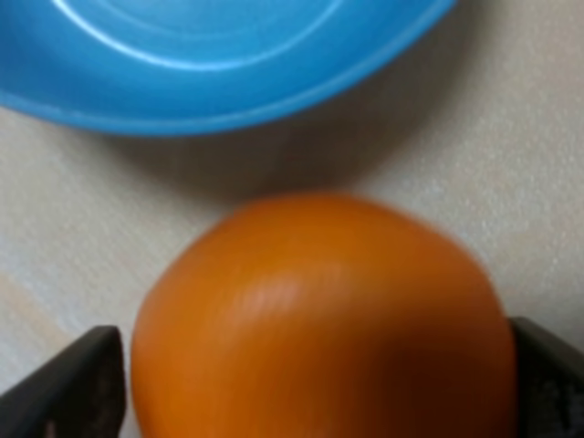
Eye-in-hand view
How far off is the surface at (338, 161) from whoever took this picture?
140 mm
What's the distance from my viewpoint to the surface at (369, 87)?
137 mm
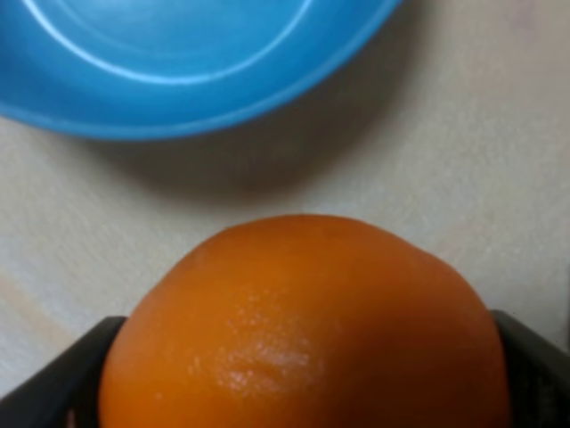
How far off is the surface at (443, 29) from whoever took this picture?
152 mm
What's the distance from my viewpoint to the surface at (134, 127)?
98 mm
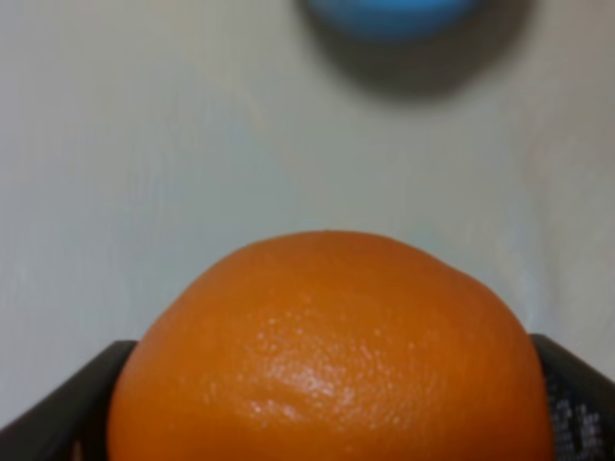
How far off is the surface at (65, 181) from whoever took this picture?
279 mm
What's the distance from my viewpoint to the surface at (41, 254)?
281 mm
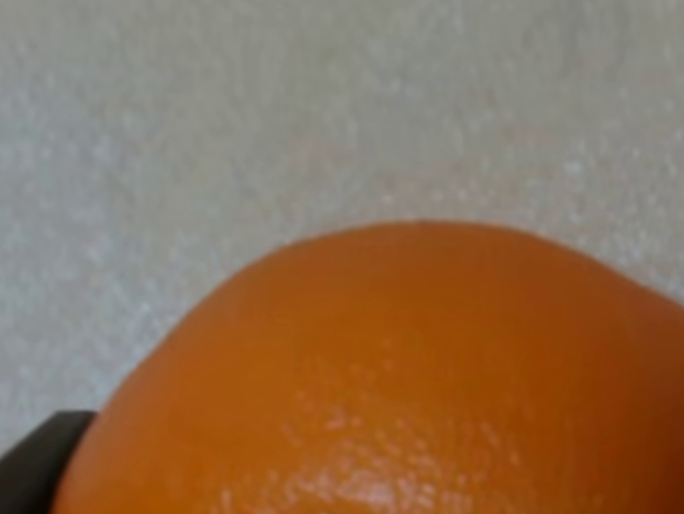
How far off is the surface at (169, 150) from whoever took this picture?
132 mm
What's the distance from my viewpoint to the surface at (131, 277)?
139 mm
